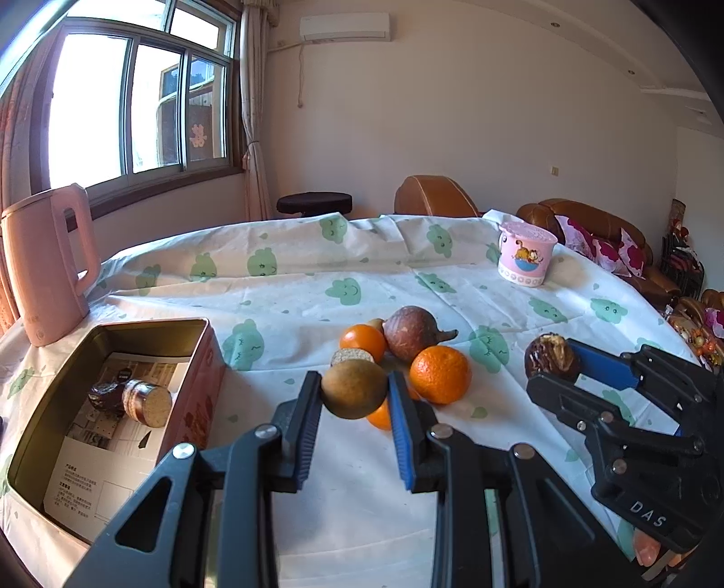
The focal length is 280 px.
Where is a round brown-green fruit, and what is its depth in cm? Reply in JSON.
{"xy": [355, 384], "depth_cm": 10.6}
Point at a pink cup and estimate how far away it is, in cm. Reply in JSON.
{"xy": [526, 245], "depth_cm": 35.1}
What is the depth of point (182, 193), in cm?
134.6
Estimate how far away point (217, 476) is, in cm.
6.2
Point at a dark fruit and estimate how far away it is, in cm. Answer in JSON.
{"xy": [549, 354], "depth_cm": 11.8}
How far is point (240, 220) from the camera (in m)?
2.106
